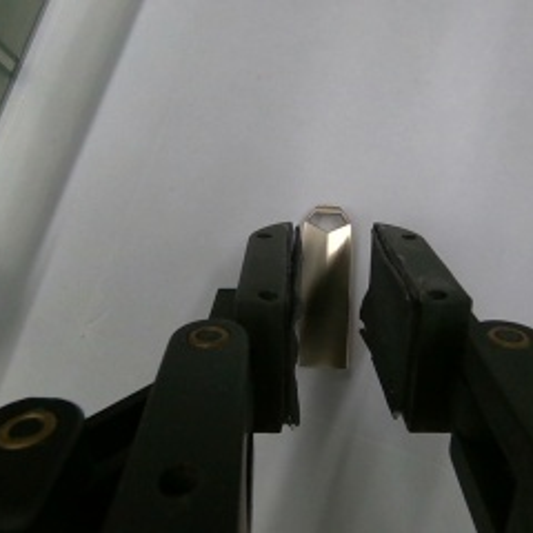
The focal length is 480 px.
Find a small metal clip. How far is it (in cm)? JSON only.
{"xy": [327, 227], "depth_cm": 10.6}
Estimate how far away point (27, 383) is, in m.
0.115
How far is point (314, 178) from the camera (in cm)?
12.1
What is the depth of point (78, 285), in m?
0.117
